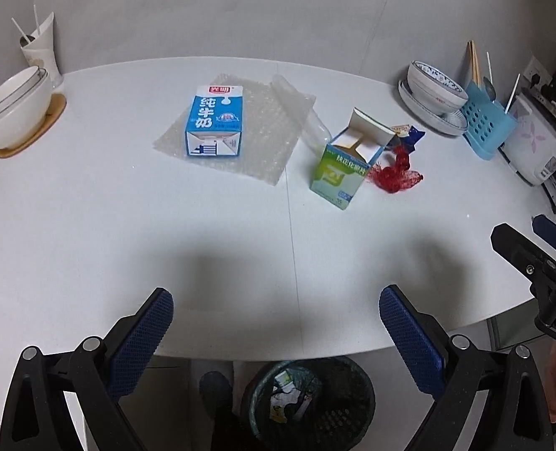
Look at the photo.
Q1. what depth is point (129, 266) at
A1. 21.8 cm from the camera.

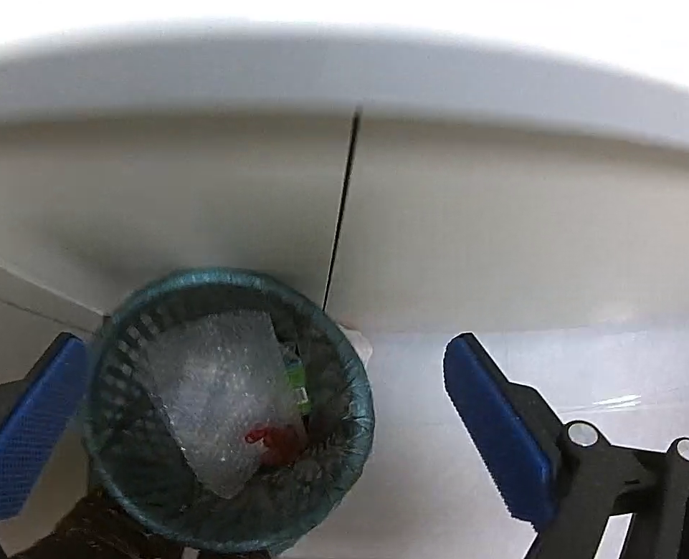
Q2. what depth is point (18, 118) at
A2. 12.8 cm from the camera.

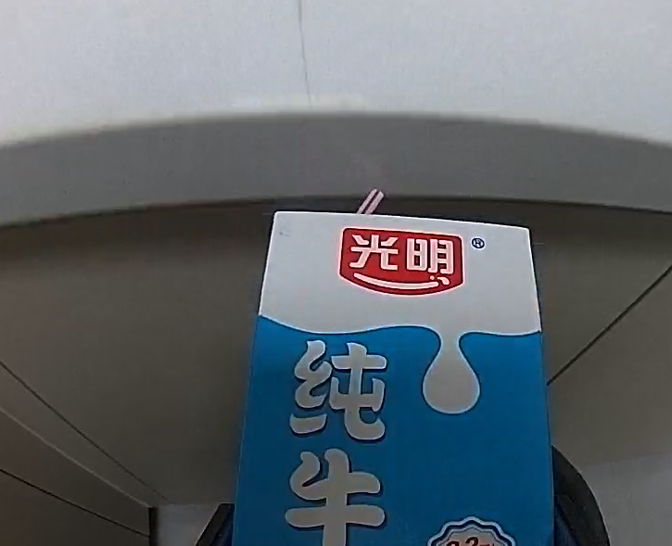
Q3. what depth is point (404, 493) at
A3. 10.0 cm from the camera.

